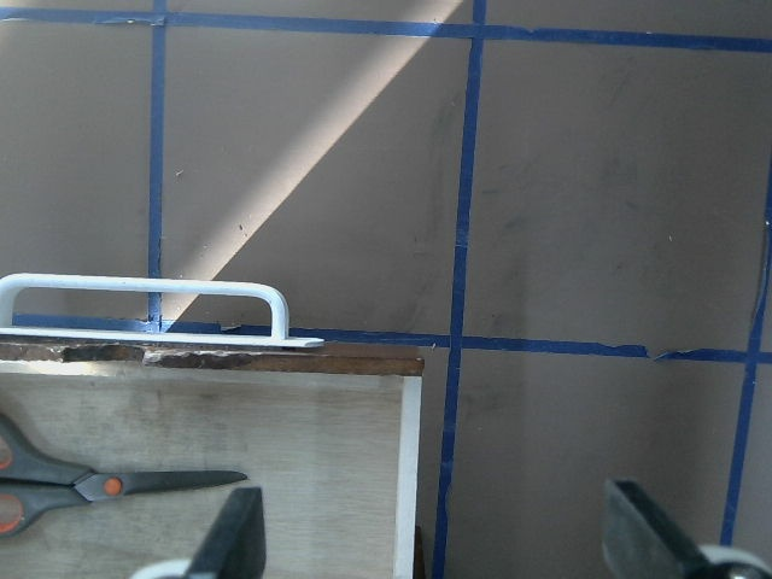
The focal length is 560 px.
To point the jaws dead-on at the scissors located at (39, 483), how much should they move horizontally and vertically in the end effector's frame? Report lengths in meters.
Move the gripper 0.224 m left and 0.076 m down.
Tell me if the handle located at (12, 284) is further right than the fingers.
No
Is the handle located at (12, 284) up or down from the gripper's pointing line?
To aim directly at the handle located at (12, 284), the end effector must shift, in its own frame, up.
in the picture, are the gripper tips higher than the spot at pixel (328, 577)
Yes.
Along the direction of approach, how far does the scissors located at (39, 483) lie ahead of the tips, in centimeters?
Around 16.6 cm to go.
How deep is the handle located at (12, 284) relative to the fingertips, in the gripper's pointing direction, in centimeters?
14.7 cm in the pointing direction.
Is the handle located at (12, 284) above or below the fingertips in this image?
In the image, the handle located at (12, 284) is above the fingertips.
